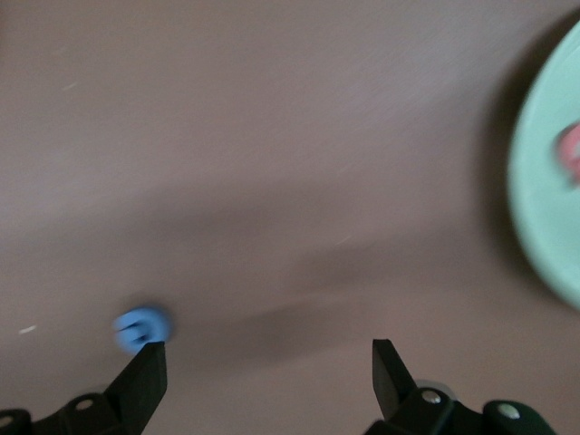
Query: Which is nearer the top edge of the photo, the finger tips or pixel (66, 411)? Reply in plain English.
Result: The finger tips are closer to the top edge than pixel (66, 411).
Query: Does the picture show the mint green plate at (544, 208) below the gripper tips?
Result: No.
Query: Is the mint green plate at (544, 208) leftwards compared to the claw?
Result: No
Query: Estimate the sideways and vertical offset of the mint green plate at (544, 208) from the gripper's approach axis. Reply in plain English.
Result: The alignment correction needed for the mint green plate at (544, 208) in the gripper's frame is 16 cm to the right and 6 cm up.
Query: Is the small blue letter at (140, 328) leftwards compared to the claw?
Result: Yes
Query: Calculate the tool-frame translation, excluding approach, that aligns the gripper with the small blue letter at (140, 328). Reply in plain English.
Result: The in-plane displacement from the gripper axis to the small blue letter at (140, 328) amounts to 9 cm to the left and 2 cm down.
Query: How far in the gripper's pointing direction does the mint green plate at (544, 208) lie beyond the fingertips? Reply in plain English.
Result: Measured along the approach axis, the fingertips are short of the mint green plate at (544, 208) by 5 cm.
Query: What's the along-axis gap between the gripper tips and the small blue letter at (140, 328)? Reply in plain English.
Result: Counting only the direction the gripper points, the small blue letter at (140, 328) is ahead of the jaw tips by 7 cm.
